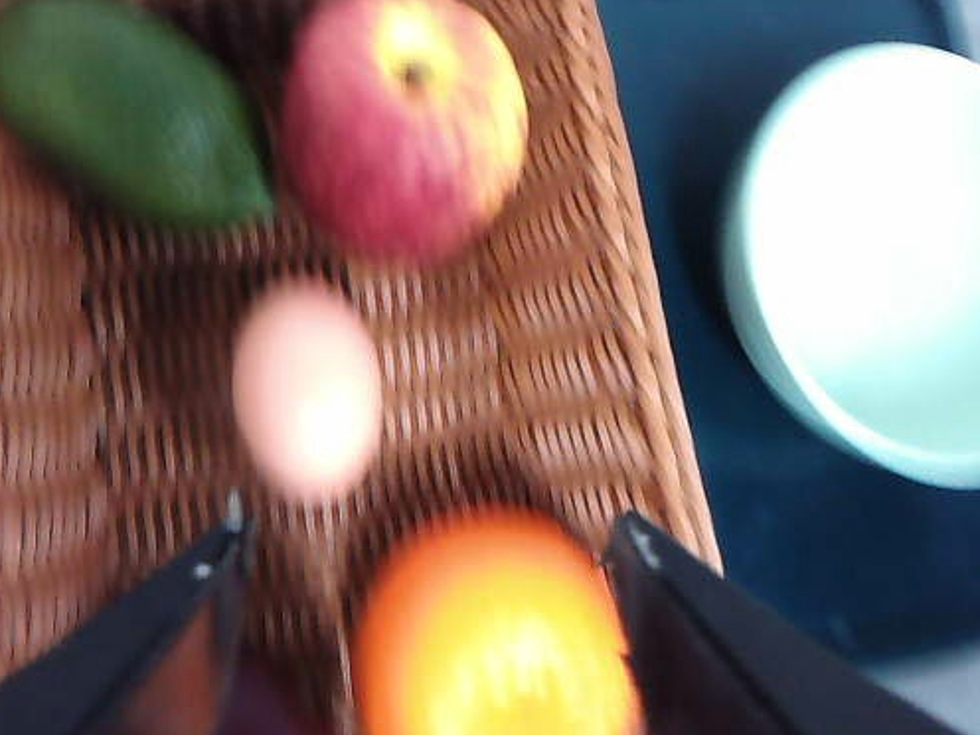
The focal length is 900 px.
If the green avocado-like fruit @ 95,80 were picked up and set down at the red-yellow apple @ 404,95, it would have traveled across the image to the right.
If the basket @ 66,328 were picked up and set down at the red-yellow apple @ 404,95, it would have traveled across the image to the right.
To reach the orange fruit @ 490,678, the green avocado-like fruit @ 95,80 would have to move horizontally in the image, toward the right.
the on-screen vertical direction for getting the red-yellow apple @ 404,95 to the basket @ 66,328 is down
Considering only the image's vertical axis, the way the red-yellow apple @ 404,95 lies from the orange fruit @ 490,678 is up.
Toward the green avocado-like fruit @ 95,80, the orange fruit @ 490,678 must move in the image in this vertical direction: up.
